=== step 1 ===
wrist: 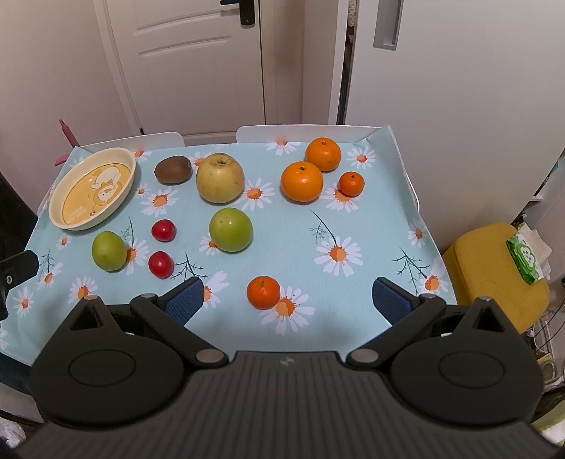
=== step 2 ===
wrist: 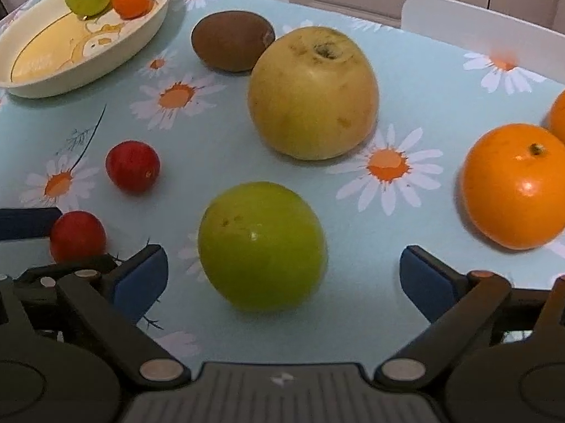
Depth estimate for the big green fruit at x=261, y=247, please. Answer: 5.8 inches.
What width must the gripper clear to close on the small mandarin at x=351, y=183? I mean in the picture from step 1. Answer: 1.5 inches.
